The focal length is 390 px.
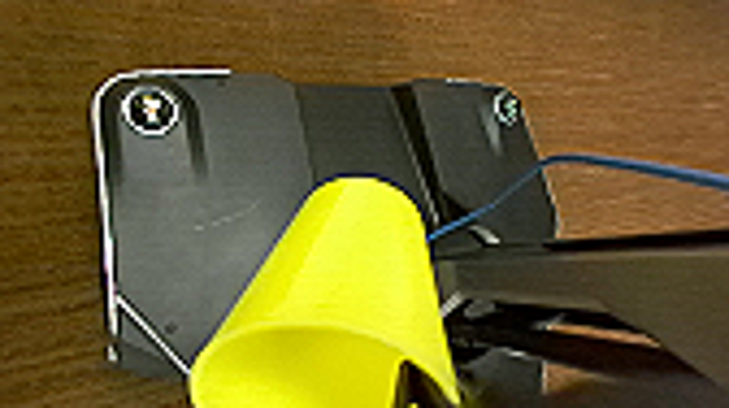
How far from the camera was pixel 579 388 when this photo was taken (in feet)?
0.56

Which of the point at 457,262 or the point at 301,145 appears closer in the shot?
the point at 457,262

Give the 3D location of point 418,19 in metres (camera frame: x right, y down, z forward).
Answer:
(0.110, -0.374, 0.798)

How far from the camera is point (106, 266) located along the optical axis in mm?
381

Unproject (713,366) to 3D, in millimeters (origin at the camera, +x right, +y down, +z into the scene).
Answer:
(143, 67, 161)

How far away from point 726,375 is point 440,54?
74.7 centimetres

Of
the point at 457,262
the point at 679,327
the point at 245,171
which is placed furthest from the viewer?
the point at 245,171

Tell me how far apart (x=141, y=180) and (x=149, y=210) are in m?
0.03

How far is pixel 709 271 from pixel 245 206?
1.313ft

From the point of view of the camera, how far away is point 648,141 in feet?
3.59

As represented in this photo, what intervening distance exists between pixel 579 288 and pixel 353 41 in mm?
609

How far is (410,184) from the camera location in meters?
0.59

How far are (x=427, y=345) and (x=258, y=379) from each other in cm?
5.9

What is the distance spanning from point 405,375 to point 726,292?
0.504ft

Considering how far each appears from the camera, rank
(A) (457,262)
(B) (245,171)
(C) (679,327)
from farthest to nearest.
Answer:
(B) (245,171)
(A) (457,262)
(C) (679,327)

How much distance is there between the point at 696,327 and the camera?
167 millimetres

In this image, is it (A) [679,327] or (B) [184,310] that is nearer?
(A) [679,327]

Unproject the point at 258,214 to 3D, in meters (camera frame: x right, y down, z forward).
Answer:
(-0.122, 0.012, 0.452)

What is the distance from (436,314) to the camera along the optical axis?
0.12 metres

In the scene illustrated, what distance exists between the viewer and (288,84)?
0.52 m

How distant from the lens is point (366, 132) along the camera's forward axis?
1.970ft

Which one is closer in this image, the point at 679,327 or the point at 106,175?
the point at 679,327

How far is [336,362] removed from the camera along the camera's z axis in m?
0.13
